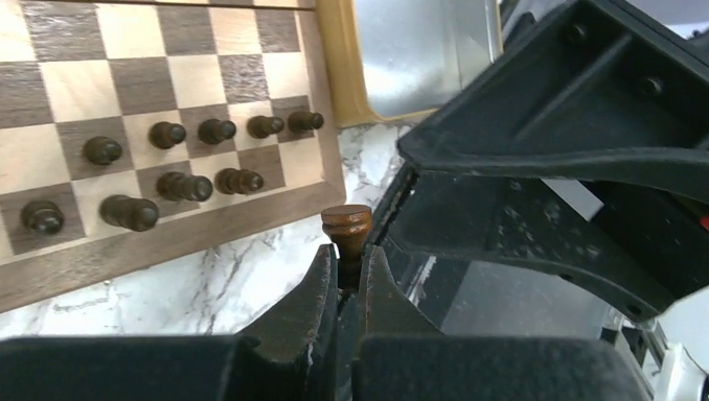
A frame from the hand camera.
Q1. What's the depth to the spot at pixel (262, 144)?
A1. 30 cm.

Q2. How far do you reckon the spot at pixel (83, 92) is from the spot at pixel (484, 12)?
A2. 35 cm.

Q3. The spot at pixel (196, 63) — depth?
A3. 27 cm.

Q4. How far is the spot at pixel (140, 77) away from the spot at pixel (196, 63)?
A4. 3 cm.

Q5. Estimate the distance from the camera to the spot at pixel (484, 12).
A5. 43 cm.

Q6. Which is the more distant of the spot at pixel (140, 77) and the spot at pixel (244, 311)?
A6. The spot at pixel (244, 311).

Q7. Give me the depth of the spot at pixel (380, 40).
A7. 39 cm.

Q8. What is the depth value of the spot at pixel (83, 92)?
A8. 24 cm.

